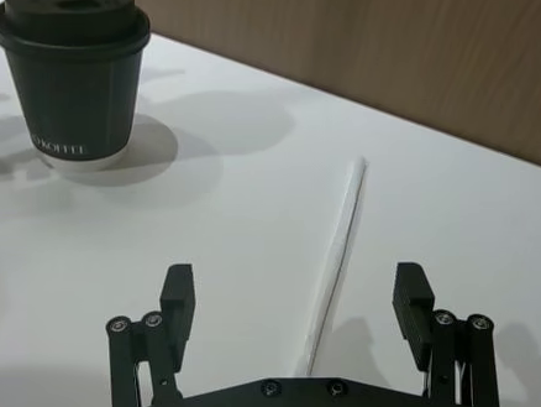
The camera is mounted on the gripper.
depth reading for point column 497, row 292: 31.0 cm
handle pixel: Not in this picture
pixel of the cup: column 74, row 78
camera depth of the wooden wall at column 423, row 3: 39.1 cm
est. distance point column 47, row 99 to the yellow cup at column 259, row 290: Can't see any yellow cup
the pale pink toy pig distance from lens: Not in view
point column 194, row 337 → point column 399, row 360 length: 10.8 cm
